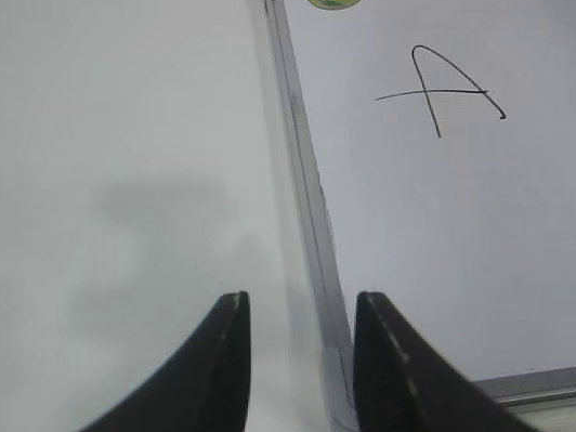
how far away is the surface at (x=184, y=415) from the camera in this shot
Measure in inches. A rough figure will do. 3
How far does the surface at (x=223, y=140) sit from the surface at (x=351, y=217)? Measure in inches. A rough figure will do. 5
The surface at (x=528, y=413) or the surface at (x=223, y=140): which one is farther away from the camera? surface at (x=223, y=140)
